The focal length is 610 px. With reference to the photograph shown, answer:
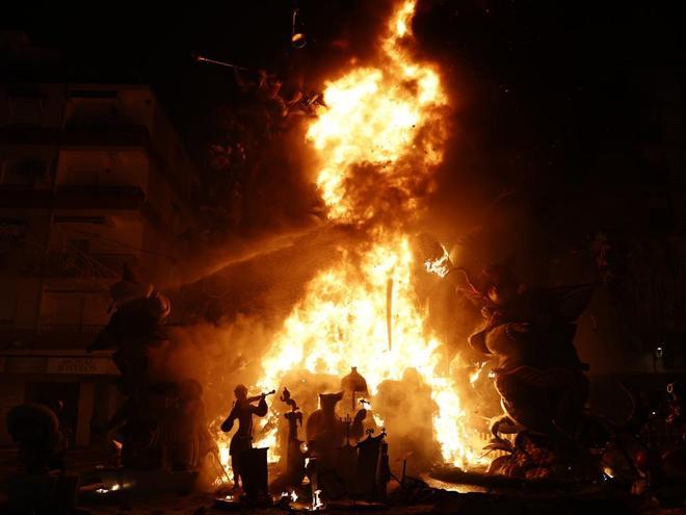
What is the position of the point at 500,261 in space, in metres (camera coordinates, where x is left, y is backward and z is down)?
(-4.74, -18.11, 0.13)

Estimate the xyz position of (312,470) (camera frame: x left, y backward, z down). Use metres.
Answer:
(0.61, -12.18, 4.28)

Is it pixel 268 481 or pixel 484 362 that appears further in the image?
pixel 484 362

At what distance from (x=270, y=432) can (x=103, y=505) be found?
5371mm

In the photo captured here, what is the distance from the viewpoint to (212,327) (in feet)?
51.6

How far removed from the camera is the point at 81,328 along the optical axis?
90.5 feet

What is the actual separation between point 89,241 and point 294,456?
20.8 meters

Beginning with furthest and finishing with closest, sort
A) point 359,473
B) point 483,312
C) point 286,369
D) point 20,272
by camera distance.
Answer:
point 20,272, point 286,369, point 483,312, point 359,473

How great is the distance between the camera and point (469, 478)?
504 inches

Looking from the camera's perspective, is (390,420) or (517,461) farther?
(390,420)

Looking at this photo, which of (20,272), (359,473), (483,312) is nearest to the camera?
(359,473)

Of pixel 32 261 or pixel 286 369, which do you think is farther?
pixel 32 261

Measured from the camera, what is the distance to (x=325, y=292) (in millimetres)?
18096

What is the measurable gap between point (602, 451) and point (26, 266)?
82.6ft

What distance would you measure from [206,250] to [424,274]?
259 inches

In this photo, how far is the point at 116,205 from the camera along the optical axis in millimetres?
28688

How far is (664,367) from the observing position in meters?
29.7

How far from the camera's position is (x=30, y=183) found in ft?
95.5

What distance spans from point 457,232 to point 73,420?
65.2 feet

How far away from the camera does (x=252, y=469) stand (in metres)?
11.0

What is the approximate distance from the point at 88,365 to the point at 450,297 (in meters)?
17.6

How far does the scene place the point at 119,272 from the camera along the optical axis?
28.5 meters

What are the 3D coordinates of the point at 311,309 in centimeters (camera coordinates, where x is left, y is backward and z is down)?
(93, -1797, 154)
